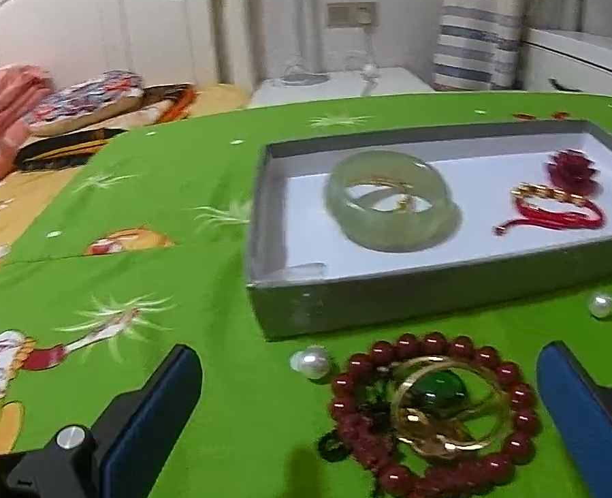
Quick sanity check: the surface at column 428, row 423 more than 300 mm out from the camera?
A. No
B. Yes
A
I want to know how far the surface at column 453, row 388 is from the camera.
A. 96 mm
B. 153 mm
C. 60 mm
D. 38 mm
B
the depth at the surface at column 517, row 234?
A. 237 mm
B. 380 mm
A
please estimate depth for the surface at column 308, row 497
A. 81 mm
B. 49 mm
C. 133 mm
C
